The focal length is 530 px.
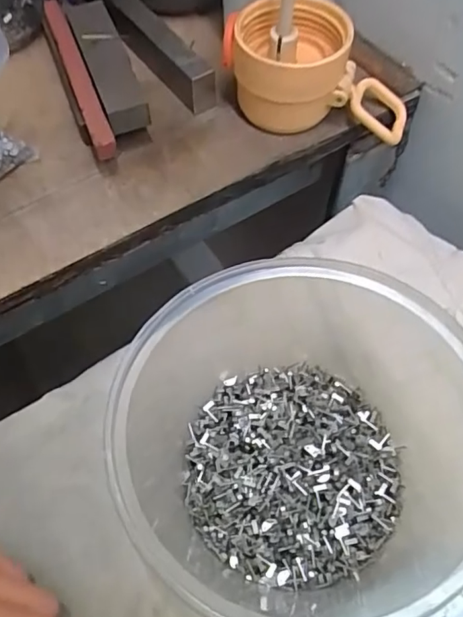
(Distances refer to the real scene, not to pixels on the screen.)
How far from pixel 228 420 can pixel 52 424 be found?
3.67 inches

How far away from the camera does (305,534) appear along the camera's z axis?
0.743 ft

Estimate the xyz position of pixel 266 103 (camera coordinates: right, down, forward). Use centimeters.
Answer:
(2.0, -11.6, 31.0)

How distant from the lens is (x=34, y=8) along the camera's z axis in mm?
365

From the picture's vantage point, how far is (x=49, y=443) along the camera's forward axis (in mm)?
259

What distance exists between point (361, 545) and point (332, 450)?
41 mm

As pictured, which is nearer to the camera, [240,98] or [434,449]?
[434,449]

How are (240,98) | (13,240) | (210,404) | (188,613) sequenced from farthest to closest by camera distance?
(240,98) > (13,240) > (210,404) > (188,613)

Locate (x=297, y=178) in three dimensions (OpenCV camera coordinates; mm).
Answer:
(45, -90, 375)

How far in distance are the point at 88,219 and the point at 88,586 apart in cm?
18.6

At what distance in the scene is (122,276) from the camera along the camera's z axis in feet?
1.148

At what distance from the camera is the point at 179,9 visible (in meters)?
0.389

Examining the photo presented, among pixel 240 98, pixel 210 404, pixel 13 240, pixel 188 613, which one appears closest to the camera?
pixel 188 613

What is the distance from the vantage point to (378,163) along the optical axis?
0.375m

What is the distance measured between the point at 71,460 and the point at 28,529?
3.6cm

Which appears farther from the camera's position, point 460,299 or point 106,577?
point 460,299

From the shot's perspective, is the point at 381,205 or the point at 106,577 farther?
the point at 381,205

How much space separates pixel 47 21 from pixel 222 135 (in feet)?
0.500

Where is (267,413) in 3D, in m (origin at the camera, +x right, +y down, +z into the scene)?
(0.017, 0.050, 0.247)

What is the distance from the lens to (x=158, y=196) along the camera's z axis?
30.8 cm

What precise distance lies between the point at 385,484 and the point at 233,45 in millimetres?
248

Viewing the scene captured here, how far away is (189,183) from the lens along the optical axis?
1.024ft

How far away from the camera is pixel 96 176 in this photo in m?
0.315
